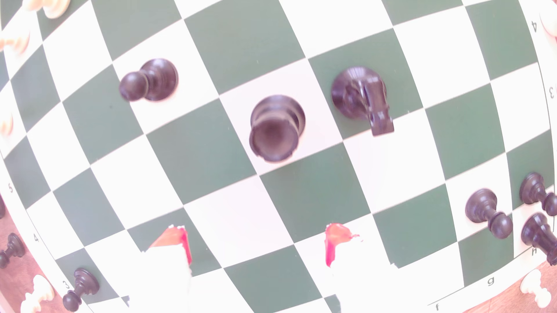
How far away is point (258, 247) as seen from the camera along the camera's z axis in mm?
159

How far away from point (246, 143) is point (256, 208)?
29 mm

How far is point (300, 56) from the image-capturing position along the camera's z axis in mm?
132

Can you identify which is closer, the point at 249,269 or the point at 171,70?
the point at 171,70

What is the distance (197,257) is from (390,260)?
0.093 meters

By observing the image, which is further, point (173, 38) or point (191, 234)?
point (191, 234)

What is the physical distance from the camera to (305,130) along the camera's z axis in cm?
14.1

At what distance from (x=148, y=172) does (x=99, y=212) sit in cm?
4.1

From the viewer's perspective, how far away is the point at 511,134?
14.1 centimetres

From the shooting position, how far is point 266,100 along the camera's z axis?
0.429 feet

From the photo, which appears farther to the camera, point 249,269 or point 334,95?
point 249,269

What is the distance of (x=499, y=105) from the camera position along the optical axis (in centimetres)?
13.7

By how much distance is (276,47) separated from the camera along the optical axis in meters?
0.131

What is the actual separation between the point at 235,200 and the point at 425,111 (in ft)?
0.292

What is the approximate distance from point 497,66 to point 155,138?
15.5cm

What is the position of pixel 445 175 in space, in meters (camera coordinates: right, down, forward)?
(0.068, 0.005, 0.148)

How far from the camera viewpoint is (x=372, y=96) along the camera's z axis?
101 millimetres

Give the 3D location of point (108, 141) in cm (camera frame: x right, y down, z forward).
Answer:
(-8.4, -1.0, 14.3)

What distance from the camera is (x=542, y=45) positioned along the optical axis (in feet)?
0.410

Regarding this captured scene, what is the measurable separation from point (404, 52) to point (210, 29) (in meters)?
0.077

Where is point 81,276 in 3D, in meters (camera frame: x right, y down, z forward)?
(-0.123, 0.066, 0.163)
